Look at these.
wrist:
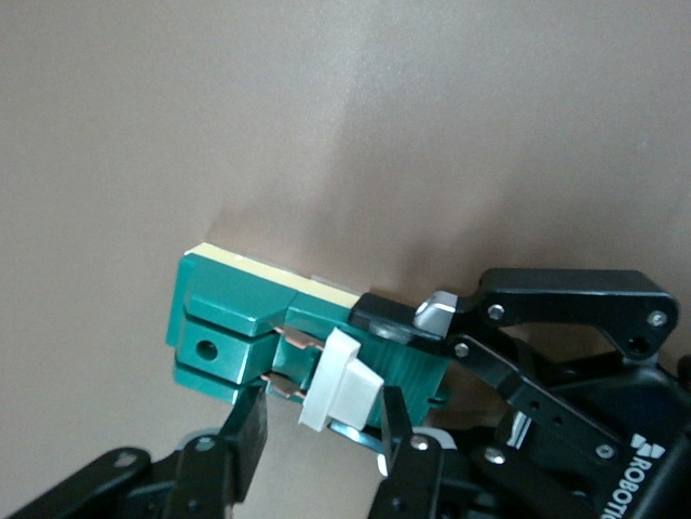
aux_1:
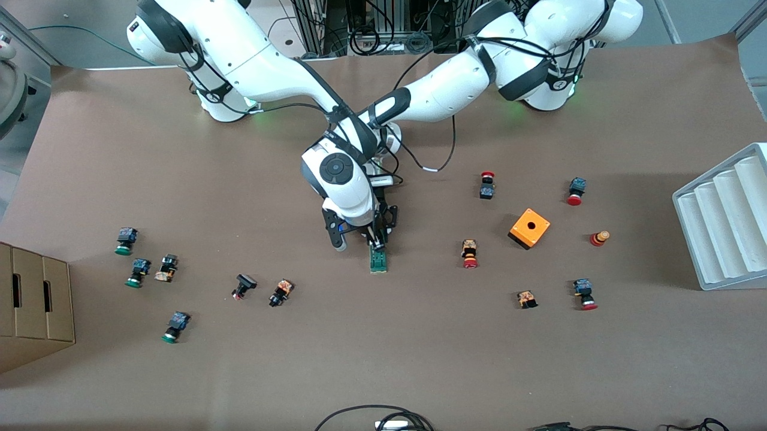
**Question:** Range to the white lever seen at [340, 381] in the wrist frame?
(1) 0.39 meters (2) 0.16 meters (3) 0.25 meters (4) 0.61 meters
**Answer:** (2)

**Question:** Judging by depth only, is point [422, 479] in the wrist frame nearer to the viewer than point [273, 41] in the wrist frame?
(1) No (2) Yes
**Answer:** (2)

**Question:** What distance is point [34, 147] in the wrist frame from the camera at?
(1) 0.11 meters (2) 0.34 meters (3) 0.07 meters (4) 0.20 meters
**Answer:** (4)

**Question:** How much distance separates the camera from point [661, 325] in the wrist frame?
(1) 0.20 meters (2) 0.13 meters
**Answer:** (2)

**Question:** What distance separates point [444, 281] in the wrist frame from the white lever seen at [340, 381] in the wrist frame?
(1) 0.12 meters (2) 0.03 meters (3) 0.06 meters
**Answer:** (3)

